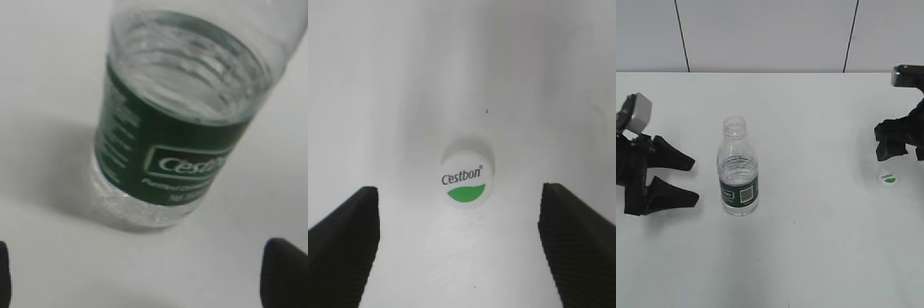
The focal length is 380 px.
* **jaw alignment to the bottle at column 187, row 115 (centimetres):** right 1.5, up 4.6
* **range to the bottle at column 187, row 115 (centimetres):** 11.5
